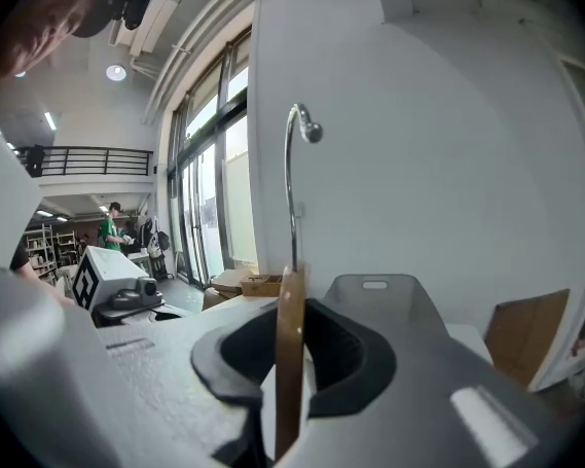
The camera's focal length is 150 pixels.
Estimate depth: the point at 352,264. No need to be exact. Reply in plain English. Close to 0.78 m.
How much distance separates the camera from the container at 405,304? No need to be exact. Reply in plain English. Somewhere near 0.42 m.
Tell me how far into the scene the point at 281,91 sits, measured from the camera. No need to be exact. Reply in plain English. 0.85 m, roughly.
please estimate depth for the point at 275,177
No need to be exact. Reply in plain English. It's 0.98 m away.
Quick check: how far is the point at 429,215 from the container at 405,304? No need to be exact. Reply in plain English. About 0.41 m, straight-line.
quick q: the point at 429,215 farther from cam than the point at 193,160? No.
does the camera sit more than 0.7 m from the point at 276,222 Yes.
